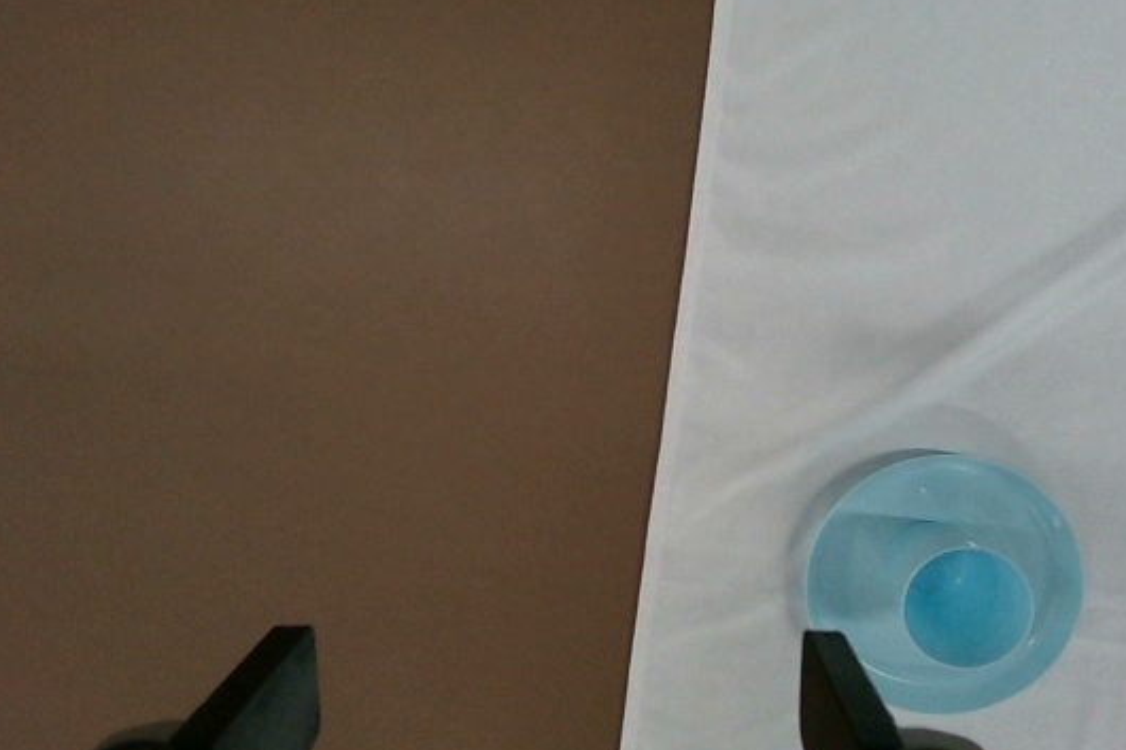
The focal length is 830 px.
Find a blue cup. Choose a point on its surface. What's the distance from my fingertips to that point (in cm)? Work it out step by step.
Where the fingertips would meet: pixel (558, 677), depth ≈ 16.4 cm
Blue cup: pixel (946, 564), depth ≈ 56.0 cm
Forward = object depth - fingertip depth = 56.0 - 16.4 = 39.6 cm
Right of the fingertips ≈ 24.0 cm
Down from the fingertips ≈ 7.3 cm
Total distance = √(forward² + right² + down²) = √(39.6² + 24.0² + 7.3²) = 46.9 cm
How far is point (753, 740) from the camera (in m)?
0.598
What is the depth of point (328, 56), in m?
0.560
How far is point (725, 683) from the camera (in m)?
0.593
